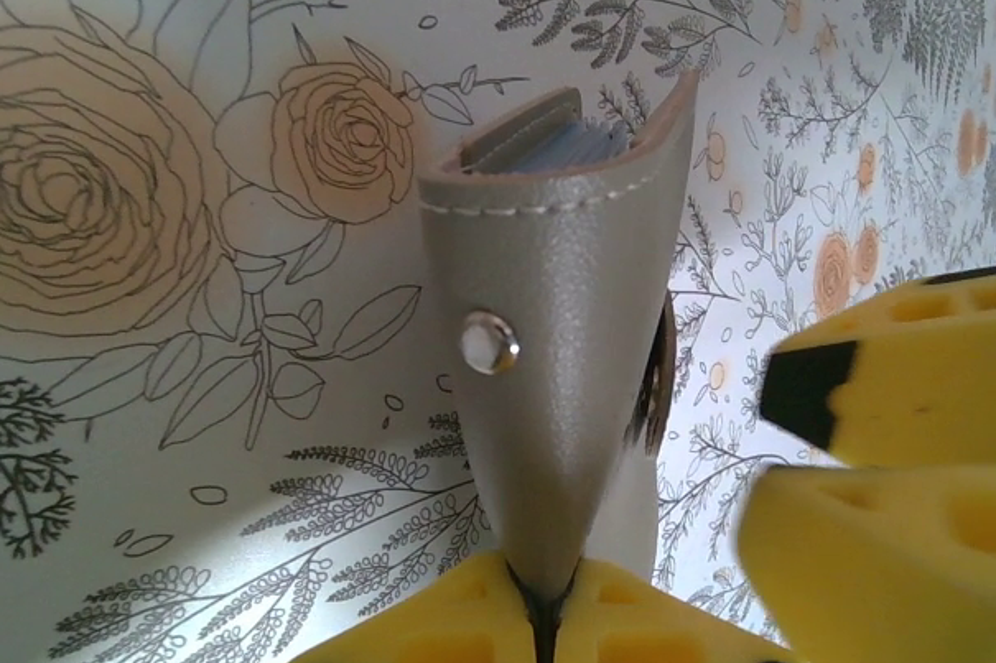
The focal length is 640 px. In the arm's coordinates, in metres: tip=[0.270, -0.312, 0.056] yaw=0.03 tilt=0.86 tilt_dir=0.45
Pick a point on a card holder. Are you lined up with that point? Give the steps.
Card holder: at (560, 326)
Going straight down, the gripper lands at: (389, 523)
Error right in the image ≈ -0.016 m (as if seen from straight overhead; perspective puts the point's pixel right of the landing spot)
Error up in the image ≈ 0.041 m
Image right, in the arm's axes = (cos(yaw), sin(yaw)) = (cos(0.03), sin(0.03)) = (1.000, 0.030)
Image up, in the arm's axes = (-sin(yaw), cos(yaw)) = (-0.030, 1.000)
Move = error right * image right + error up * image up = -0.016 * (1.000, 0.030) + 0.041 * (-0.030, 1.000) = (-0.017, 0.041) m
Target = tip + move = (0.270, -0.312) + (-0.017, 0.041) = (0.253, -0.271) m
Length of the move = sqrt((-0.017)^2 + 0.041^2) = 0.044 m
Lined up (within 0.02 m)? 0.044 >= 0.02, so no
